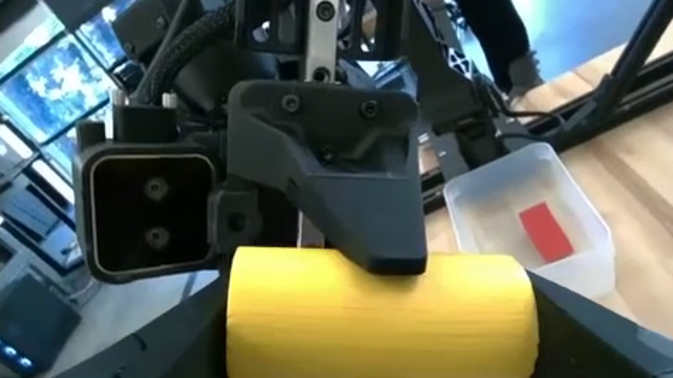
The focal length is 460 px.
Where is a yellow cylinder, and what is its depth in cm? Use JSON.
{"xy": [340, 330], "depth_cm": 8.7}
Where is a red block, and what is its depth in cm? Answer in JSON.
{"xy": [551, 240], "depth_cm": 48.2}
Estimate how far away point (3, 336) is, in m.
2.876
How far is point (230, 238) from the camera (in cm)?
16.5
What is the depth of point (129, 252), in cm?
16.7
